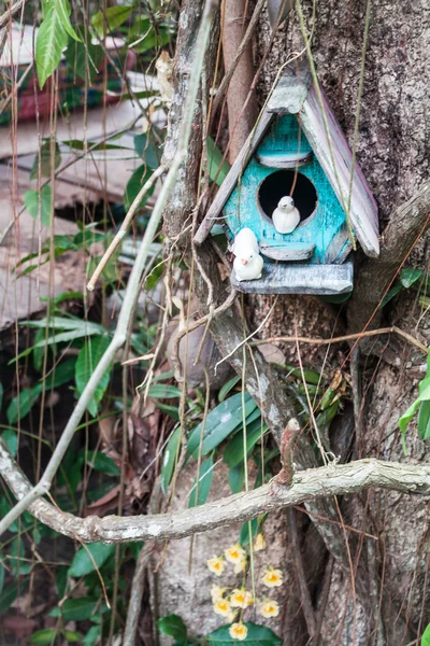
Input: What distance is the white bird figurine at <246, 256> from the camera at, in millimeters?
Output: 1210mm
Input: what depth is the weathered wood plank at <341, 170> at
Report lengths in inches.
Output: 47.4in
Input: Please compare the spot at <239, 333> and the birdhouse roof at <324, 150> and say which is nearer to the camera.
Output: the birdhouse roof at <324, 150>
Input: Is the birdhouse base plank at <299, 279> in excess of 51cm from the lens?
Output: yes
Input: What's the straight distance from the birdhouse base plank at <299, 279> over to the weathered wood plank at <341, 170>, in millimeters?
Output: 125mm
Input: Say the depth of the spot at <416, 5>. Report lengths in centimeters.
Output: 125.1cm
